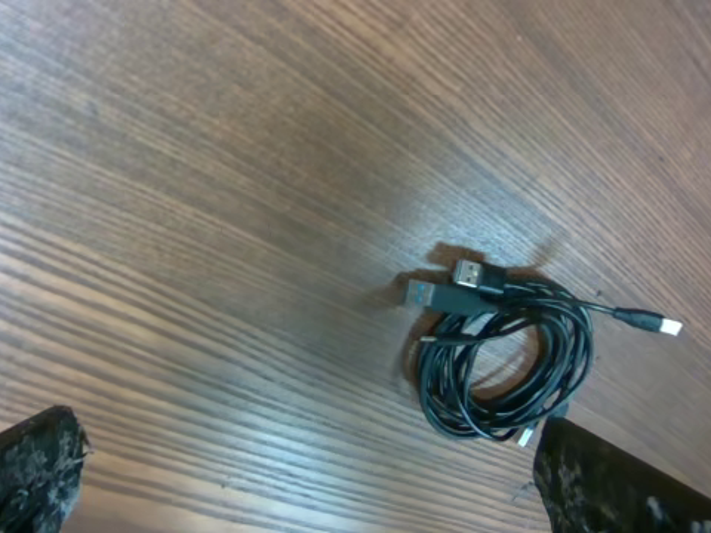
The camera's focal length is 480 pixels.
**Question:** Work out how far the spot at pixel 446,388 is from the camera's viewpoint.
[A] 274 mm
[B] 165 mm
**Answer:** A

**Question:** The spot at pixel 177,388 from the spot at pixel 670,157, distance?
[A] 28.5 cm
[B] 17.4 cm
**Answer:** A

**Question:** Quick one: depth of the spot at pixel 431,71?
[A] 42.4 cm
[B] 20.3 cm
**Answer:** B

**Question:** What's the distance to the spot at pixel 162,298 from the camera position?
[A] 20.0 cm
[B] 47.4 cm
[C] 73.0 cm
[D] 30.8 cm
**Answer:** A

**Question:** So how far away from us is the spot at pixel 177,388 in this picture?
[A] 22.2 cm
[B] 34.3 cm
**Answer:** A

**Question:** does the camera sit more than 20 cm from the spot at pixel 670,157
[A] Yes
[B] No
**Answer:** A

